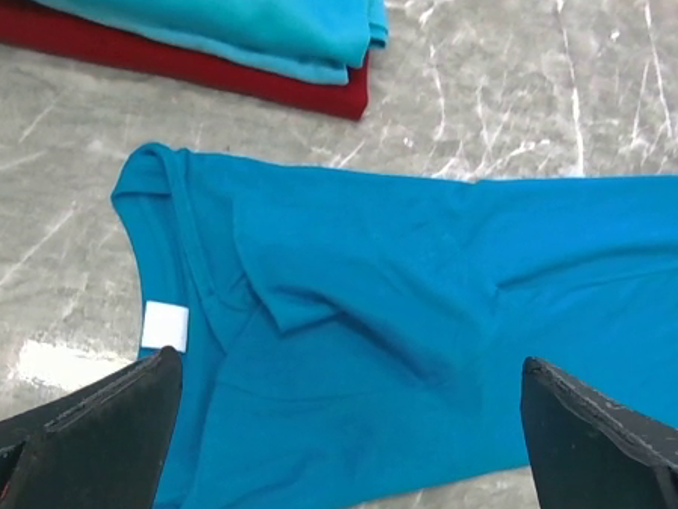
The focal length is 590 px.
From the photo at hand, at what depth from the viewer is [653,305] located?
1.418ft

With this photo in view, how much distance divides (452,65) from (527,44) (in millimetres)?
82

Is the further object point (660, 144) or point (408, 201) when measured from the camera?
point (660, 144)

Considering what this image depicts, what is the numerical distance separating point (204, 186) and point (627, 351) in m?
0.313

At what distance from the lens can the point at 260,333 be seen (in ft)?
1.136

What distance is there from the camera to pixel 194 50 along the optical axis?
37.4cm

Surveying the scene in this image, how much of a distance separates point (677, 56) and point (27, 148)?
0.550 metres

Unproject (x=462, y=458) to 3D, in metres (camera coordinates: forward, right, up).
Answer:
(0.349, 0.075, -0.124)

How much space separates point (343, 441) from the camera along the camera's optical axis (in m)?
0.333

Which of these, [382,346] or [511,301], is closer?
[382,346]

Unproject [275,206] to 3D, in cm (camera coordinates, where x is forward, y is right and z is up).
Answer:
(37.3, -3.9, 2.9)

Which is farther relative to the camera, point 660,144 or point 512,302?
point 660,144

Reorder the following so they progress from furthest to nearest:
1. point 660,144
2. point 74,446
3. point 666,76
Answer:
1. point 666,76
2. point 660,144
3. point 74,446

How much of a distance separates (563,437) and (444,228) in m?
0.296

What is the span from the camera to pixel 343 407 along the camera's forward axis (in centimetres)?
34.1

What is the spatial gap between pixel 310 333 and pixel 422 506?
123 millimetres

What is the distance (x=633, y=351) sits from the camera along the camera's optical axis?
414 mm

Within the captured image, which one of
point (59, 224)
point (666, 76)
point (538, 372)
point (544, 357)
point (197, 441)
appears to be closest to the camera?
point (538, 372)

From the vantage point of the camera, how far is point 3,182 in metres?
0.343

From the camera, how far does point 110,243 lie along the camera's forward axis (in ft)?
1.137

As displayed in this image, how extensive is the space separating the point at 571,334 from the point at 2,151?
0.376 meters

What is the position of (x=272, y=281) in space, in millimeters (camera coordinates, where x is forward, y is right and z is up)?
(351, -39, -16)

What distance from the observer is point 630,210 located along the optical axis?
1.496 feet
